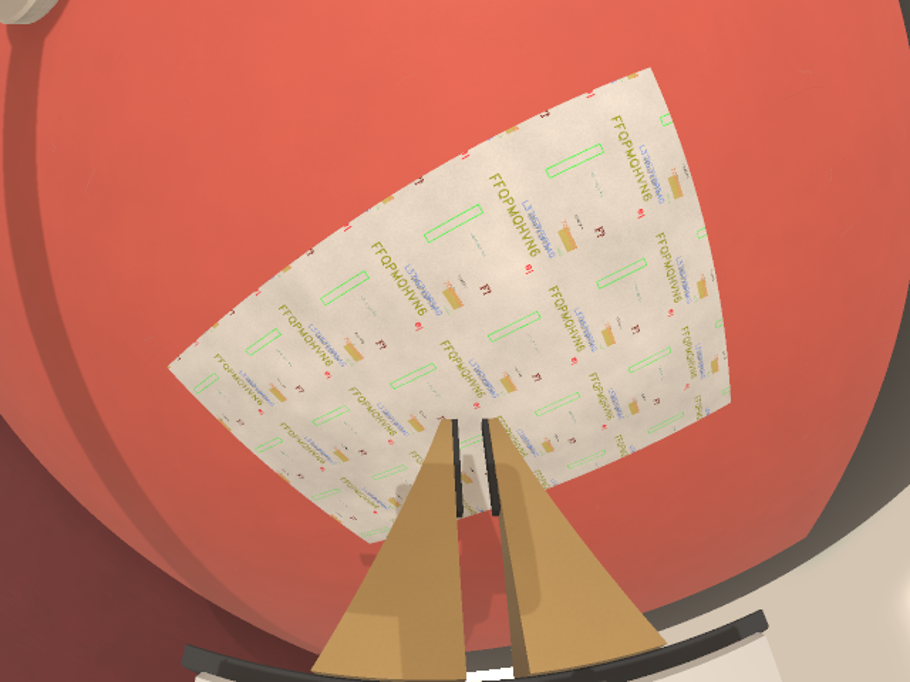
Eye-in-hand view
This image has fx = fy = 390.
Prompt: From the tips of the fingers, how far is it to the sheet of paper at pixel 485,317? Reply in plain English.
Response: The sheet of paper at pixel 485,317 is 2.6 in away.

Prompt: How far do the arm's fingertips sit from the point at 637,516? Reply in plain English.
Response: Around 9.7 in, I'd say.

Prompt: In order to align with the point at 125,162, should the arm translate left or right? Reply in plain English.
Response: It's left for the point at 125,162.

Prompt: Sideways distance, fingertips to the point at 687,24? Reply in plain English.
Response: 3.8 in right to line up with the point at 687,24.

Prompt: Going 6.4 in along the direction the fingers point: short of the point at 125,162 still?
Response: nope

